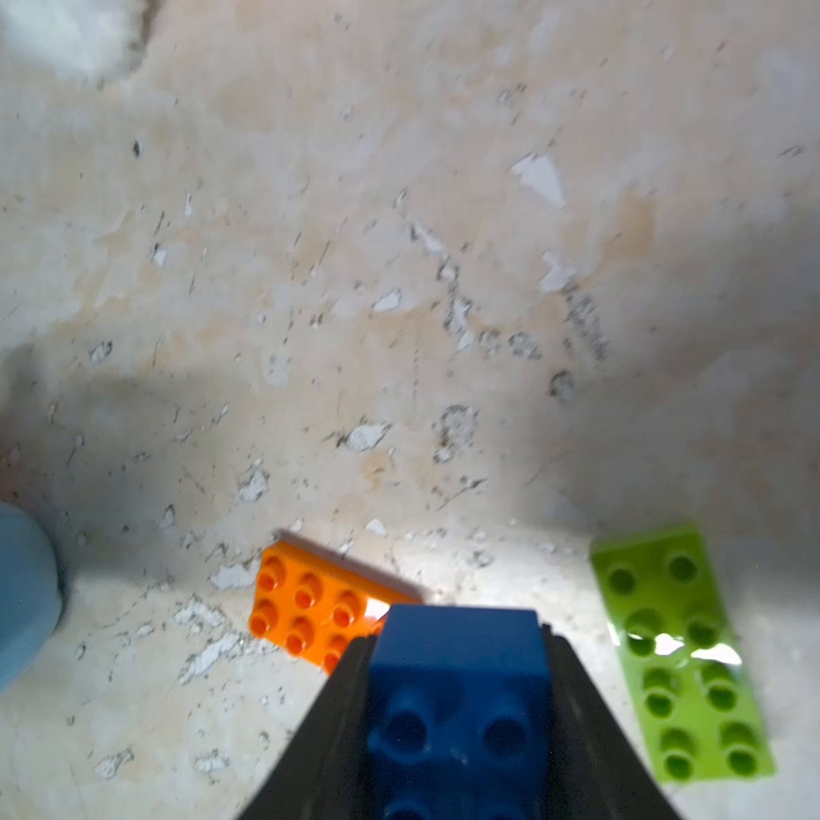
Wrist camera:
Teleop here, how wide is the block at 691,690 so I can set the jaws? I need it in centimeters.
approx. 3.1 centimetres

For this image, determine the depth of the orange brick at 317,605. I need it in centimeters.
approx. 16.6 centimetres

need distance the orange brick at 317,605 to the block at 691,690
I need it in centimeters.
approx. 12.0 centimetres

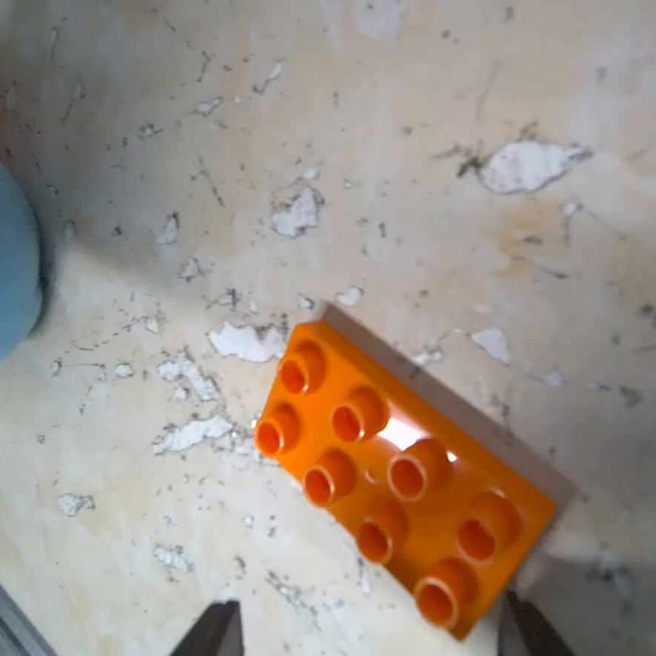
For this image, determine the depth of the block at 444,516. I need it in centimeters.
approx. 9.7 centimetres

